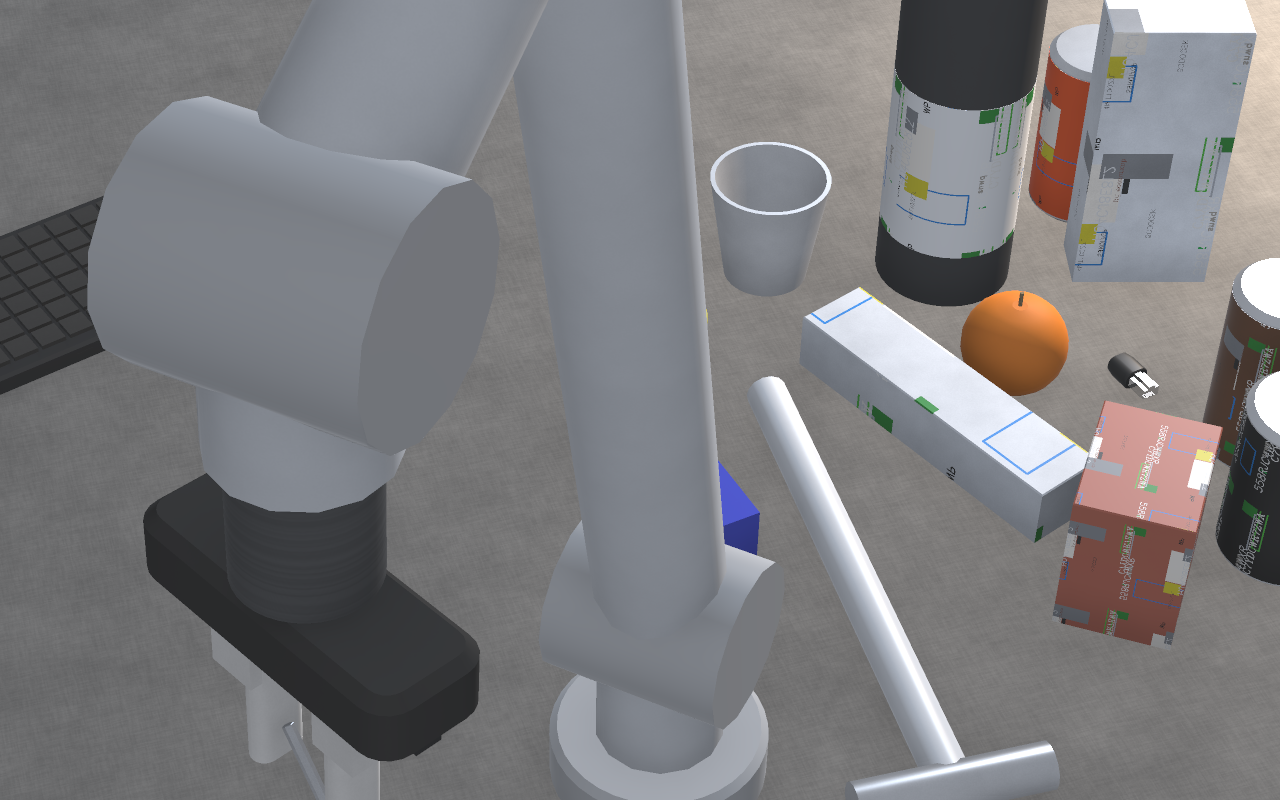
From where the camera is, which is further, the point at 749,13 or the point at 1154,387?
the point at 749,13

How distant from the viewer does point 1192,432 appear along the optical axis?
144.2 centimetres

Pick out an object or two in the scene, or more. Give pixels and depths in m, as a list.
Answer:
- hammer (888, 638): 1.413 m
- cup (778, 234): 1.626 m

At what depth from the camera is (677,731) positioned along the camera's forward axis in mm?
1307

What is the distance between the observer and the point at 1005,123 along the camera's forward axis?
5.173ft

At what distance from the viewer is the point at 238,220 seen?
761mm

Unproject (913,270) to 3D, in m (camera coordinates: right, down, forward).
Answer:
(0.176, -0.083, 1.655)

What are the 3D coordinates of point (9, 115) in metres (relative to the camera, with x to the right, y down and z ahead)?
(-0.442, -0.199, 1.803)

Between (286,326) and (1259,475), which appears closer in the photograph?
(286,326)

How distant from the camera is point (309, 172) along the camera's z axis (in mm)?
768

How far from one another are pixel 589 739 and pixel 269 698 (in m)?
0.430

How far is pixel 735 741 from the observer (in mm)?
1344

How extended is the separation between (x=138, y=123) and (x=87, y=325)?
9.42 inches

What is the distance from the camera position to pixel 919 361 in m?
1.565

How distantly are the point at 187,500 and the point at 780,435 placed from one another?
0.676 m

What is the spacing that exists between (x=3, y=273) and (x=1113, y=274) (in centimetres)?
71.8

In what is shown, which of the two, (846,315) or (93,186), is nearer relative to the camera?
(846,315)

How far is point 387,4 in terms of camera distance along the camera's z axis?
795 mm
